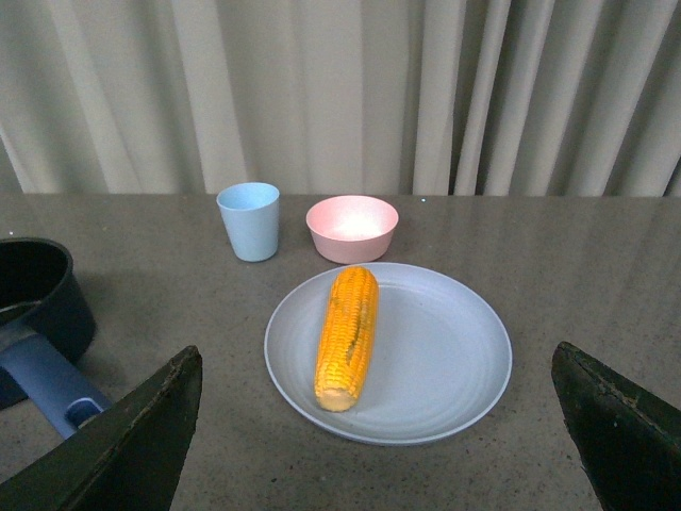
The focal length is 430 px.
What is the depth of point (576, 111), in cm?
64.9
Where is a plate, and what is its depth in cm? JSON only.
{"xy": [438, 375], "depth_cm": 38.7}
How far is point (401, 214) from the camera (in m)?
0.666
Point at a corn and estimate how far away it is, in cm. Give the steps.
Location: (346, 340)
Opposite edges: (322, 334), (373, 344)
Size in the image = sqrt((373 - 322)**2 + (344 - 334)**2) = 52 px
Physical size ~ 4.6 cm
Distance = focal length * physical size / size in the image = 430 * 4.6 / 52 = 38.0 cm
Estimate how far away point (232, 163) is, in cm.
70.6
